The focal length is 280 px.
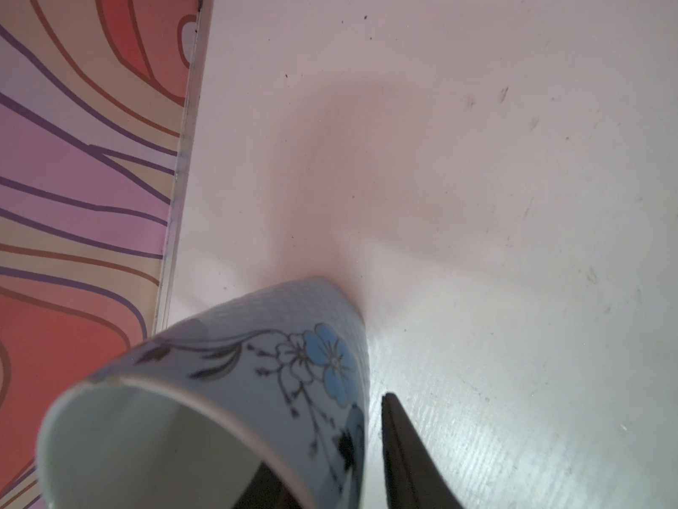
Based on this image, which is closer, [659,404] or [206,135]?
[659,404]

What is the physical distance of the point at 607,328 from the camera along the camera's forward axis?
122 mm

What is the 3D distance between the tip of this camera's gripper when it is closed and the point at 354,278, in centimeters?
7.4

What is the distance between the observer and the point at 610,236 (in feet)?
0.39

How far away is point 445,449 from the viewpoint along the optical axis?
0.15 metres

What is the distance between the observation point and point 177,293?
20.3 cm

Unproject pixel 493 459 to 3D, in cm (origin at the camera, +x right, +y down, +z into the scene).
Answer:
(7.9, 9.7, 14.4)

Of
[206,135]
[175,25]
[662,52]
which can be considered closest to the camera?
[662,52]

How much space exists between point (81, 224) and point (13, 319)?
65 millimetres

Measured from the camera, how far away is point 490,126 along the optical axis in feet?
0.42

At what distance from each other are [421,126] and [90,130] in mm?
211

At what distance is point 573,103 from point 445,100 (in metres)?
0.05

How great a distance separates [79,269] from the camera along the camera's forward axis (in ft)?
0.69

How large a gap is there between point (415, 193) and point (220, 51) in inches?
5.61

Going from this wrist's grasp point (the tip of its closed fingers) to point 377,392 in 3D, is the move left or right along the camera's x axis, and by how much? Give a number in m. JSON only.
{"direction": "right", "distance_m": 0.020}

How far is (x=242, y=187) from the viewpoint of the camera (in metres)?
0.18

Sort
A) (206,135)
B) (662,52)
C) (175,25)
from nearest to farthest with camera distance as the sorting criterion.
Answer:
1. (662,52)
2. (206,135)
3. (175,25)

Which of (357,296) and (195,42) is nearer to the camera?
(357,296)

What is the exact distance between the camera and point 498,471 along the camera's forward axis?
0.14 metres

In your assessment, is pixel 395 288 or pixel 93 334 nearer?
pixel 395 288

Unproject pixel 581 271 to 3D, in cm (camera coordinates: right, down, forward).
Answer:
(10.8, 0.7, 12.3)

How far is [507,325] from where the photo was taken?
135 mm

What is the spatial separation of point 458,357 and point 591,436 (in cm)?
6.4

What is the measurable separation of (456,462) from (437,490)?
0.380 ft

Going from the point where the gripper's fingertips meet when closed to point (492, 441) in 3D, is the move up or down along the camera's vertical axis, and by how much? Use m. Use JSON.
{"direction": "down", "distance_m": 0.039}

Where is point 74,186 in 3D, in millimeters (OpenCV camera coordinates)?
(-174, -42, 192)

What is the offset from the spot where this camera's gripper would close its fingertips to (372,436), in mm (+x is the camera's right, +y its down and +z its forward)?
(17, 48, 69)
